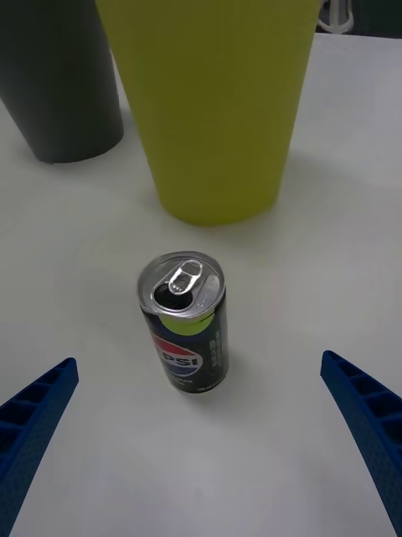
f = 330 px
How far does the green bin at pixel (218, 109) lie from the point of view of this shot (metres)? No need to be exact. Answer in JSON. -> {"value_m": 0.27}
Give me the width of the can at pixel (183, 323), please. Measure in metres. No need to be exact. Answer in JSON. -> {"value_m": 0.05}
